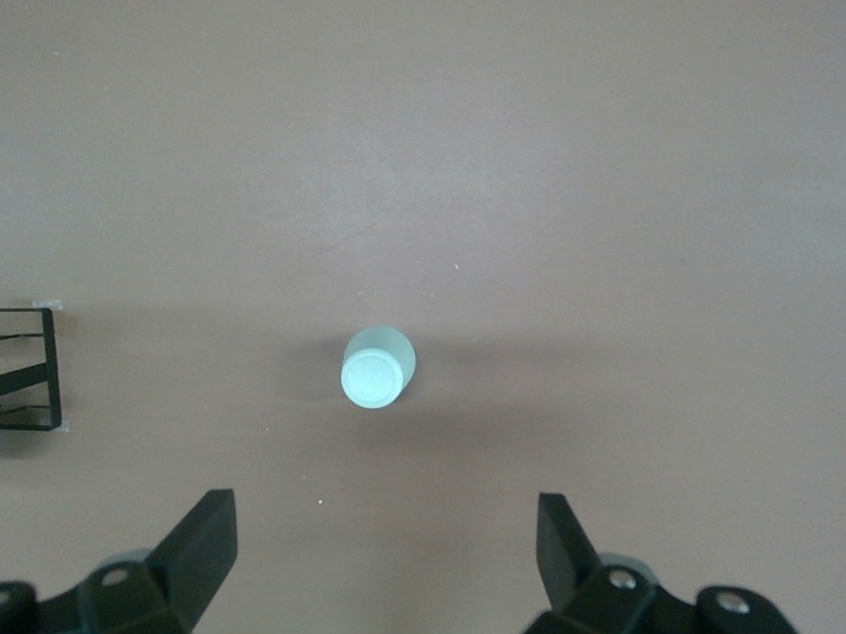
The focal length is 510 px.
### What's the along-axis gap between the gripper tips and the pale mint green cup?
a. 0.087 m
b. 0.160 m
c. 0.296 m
c. 0.296 m

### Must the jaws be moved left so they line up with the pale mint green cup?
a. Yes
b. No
a. Yes

